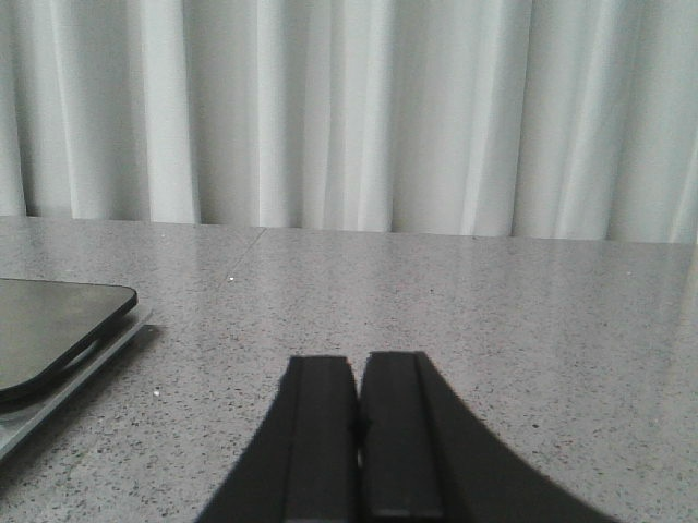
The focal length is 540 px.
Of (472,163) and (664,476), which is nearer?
(664,476)

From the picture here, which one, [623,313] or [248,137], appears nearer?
[623,313]

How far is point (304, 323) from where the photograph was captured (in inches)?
17.35

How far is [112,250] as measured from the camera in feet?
2.019

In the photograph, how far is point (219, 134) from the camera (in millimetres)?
745

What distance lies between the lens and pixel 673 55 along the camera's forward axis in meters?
0.677

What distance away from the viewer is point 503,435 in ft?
1.002

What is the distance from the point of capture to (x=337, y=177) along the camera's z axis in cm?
73.6

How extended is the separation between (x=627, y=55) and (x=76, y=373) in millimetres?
683

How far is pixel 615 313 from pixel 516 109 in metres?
0.309

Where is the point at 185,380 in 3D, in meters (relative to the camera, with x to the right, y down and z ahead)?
(-0.104, 0.086, 0.351)

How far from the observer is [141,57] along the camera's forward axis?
0.717 metres

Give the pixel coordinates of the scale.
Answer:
(44,328)

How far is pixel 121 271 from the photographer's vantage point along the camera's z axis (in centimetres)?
54.4

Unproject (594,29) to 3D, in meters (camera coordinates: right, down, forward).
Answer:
(0.301, -0.264, 0.654)

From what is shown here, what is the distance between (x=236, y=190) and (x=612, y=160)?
50.6cm

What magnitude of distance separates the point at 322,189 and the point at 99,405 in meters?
0.475

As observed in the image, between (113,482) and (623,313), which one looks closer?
(113,482)
